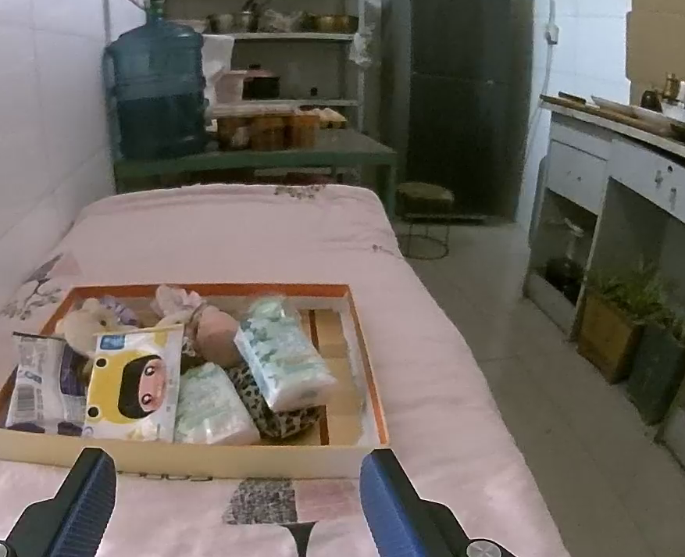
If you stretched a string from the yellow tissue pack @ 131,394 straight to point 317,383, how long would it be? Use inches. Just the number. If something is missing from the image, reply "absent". 5.4
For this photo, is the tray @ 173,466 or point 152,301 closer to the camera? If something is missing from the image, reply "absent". tray @ 173,466
